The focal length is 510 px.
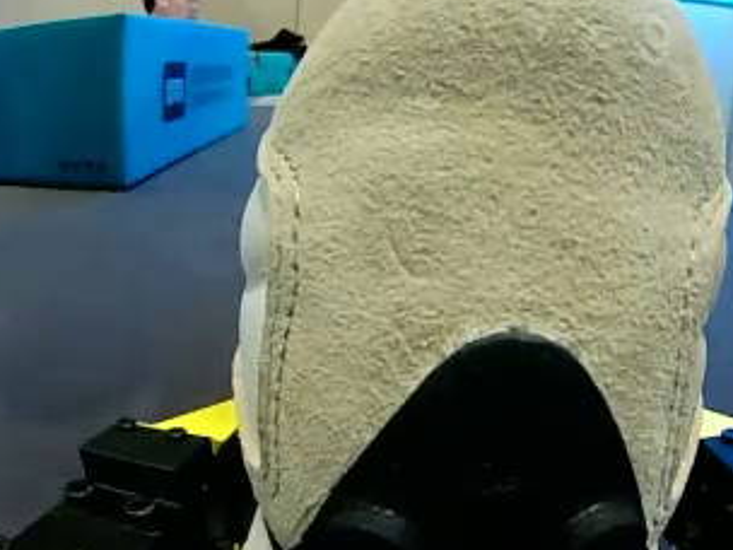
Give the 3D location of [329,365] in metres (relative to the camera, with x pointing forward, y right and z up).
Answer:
(0.063, -0.005, -0.011)

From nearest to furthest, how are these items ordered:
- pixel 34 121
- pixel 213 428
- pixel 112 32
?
pixel 213 428, pixel 112 32, pixel 34 121

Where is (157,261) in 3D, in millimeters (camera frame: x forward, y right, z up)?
(262, -114, 4)

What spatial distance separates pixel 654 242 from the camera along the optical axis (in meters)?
0.056

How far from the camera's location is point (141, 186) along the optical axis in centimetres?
39.7

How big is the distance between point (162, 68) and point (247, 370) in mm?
428

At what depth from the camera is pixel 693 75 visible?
54 mm

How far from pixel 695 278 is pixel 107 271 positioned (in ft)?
0.860

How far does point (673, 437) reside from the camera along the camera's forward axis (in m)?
0.059

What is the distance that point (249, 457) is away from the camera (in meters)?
0.069

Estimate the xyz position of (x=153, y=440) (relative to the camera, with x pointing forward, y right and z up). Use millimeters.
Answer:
(77, -36, -28)

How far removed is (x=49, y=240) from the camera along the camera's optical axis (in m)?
0.279

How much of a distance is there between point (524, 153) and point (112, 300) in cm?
21.7

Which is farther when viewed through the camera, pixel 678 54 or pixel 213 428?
pixel 213 428

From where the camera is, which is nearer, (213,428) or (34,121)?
(213,428)

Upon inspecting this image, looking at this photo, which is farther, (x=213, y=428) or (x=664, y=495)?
(x=213, y=428)

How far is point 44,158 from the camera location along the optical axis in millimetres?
374

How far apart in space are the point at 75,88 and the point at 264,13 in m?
2.301

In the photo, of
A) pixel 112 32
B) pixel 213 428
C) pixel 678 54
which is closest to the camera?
pixel 678 54

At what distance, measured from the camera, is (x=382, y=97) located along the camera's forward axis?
0.195ft

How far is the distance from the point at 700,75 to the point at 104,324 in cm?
22.1

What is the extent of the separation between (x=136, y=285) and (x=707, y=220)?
0.239 m

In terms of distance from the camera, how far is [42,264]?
247 mm
